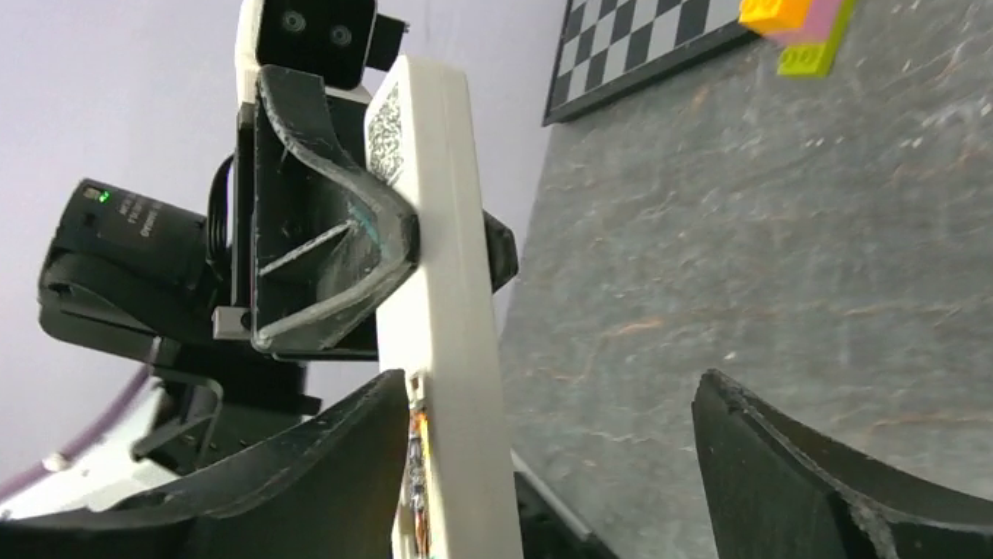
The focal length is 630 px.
Compared with the fingertips, the yellow-green block seen at (808, 59) sits off to the side by one hundred forty-four millimetres to the right.
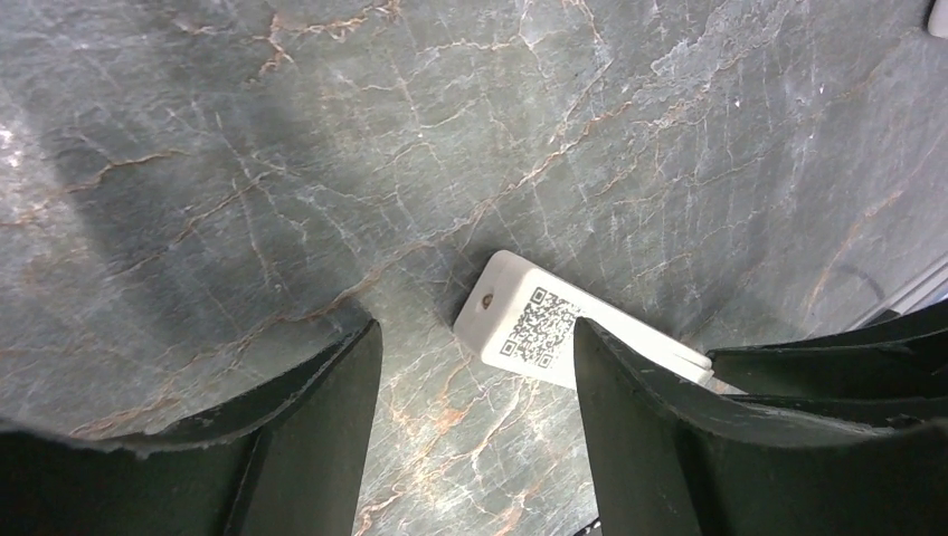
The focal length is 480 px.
Compared with the fingertips, the white remote seen at (524, 306) sits off to the side by sixteen millimetres to the right.
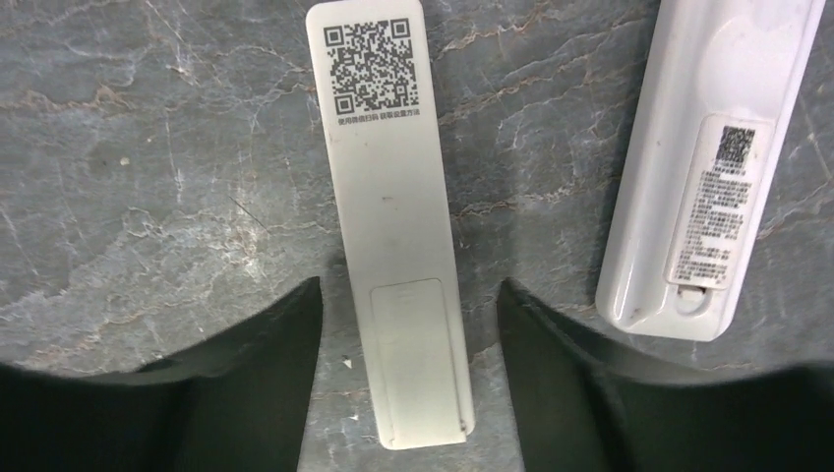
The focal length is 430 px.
Compared with the fingertips, the barcode label seen at (728, 161) sits off to the side by one hundred three millimetres to the right.
